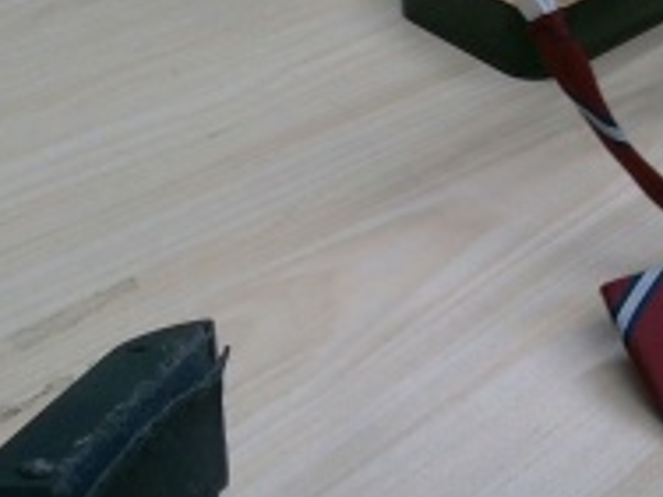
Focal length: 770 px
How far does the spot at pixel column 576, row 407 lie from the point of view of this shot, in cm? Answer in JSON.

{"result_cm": 20.1}

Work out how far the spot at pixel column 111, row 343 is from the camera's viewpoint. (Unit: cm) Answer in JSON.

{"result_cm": 23.9}

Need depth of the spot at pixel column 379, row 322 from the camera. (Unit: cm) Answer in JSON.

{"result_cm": 23.2}

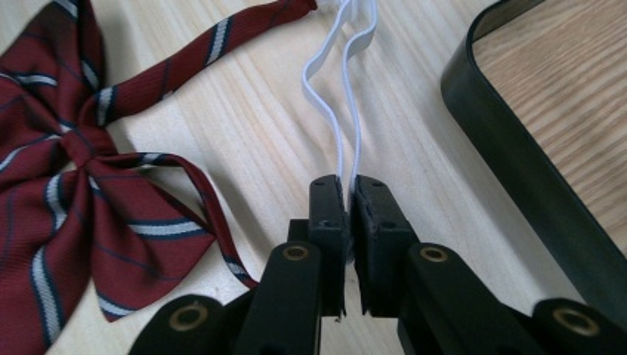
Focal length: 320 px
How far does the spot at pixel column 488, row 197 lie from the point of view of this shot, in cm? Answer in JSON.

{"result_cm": 12.9}

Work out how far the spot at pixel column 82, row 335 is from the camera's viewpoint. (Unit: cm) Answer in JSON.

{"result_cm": 12.6}

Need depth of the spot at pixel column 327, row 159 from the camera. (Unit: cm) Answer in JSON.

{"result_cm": 13.4}

